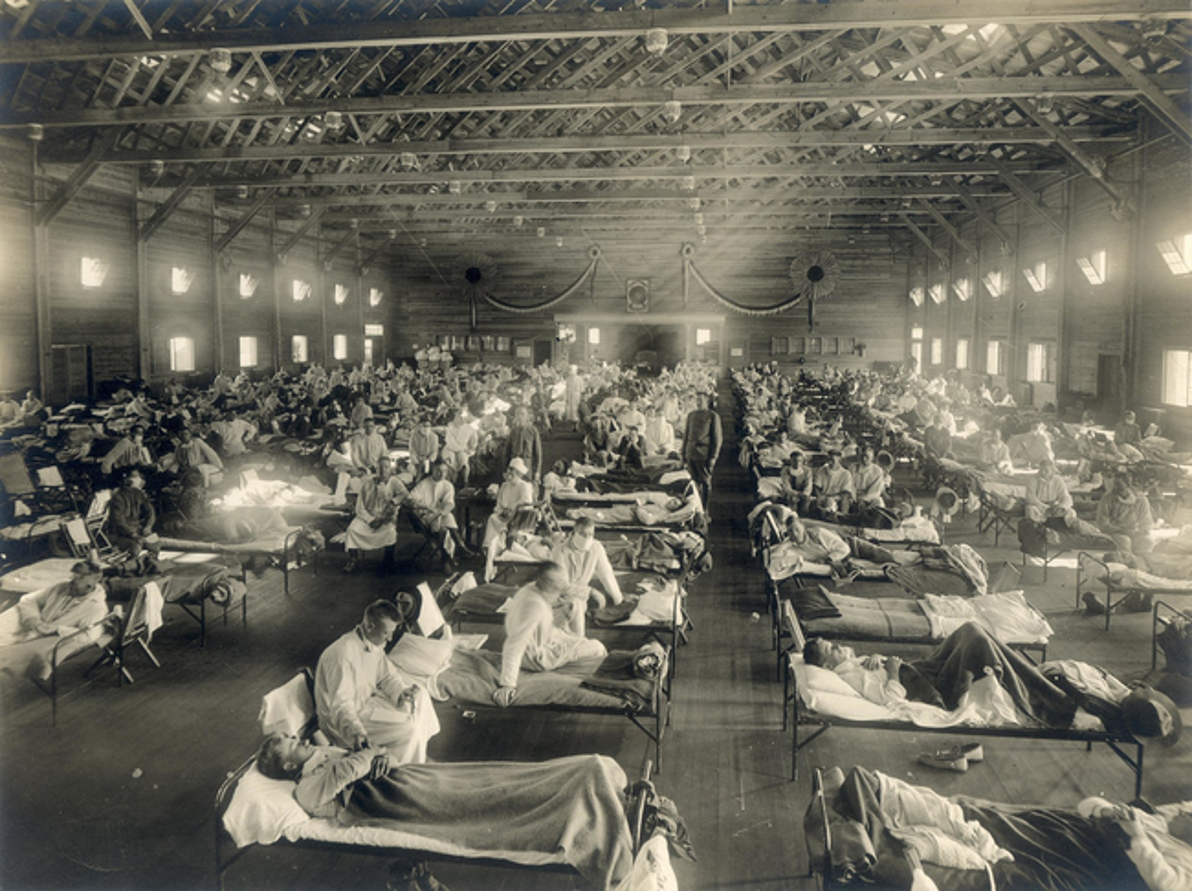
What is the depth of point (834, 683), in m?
4.89
